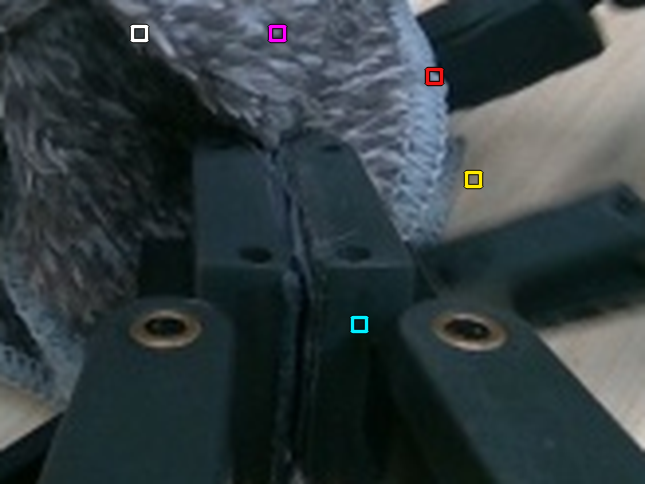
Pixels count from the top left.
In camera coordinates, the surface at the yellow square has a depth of 178 mm.
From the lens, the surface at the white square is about 89 mm away.
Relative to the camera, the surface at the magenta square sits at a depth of 99 mm.
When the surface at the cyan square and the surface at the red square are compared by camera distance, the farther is the surface at the red square.
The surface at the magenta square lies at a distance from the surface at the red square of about 32 mm.
